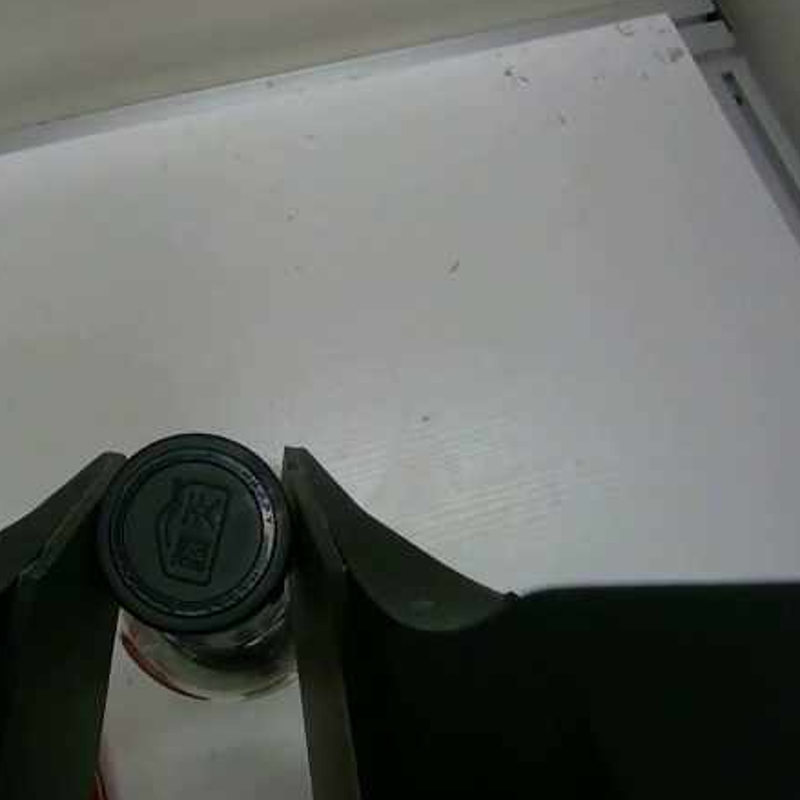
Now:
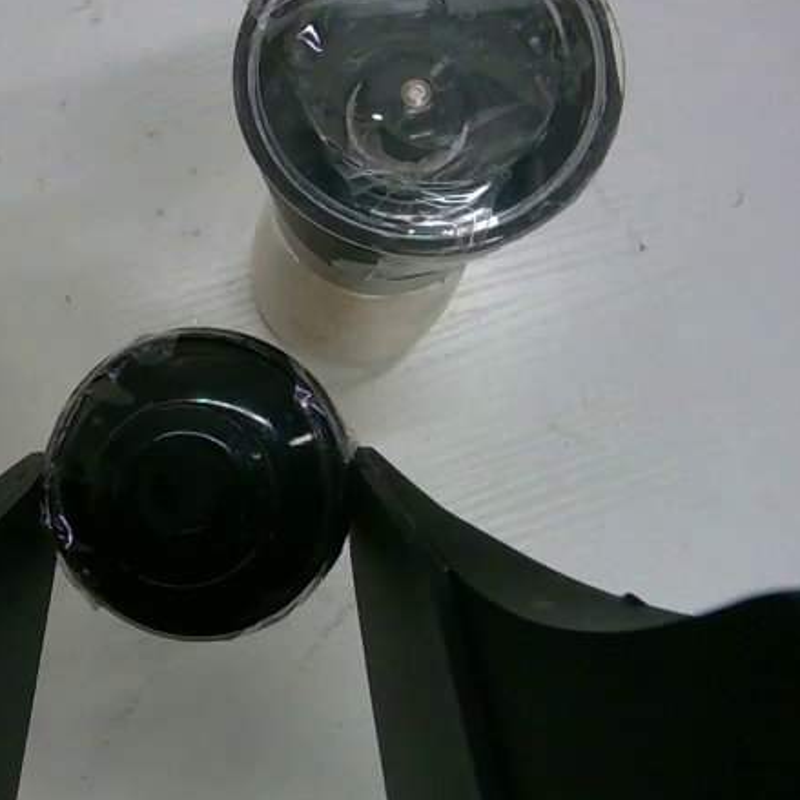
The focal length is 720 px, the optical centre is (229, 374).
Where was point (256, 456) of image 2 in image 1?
moved
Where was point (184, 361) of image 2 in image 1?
moved
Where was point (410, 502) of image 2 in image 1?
on the gripper
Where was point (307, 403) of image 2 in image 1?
moved
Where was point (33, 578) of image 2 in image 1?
on the gripper
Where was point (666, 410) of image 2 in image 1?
out of view
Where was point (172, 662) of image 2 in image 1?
out of view
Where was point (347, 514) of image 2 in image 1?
on the gripper
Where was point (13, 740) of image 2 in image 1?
on the gripper
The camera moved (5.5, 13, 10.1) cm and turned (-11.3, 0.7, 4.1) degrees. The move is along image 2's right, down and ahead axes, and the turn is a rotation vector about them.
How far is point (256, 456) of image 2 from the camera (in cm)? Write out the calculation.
Match in image 1: it moved, so can't triangulate
Depth ≈ 12.3 cm
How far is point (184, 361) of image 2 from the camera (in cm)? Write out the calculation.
Match in image 1: it moved, so can't triangulate
Depth ≈ 12.7 cm
